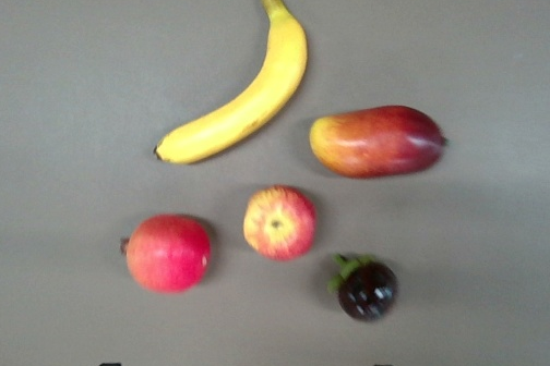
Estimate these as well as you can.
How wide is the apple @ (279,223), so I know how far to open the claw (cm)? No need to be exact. 7 cm
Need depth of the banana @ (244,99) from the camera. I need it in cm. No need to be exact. 39 cm
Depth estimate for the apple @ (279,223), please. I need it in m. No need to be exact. 0.38 m
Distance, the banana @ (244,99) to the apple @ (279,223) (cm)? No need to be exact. 12 cm
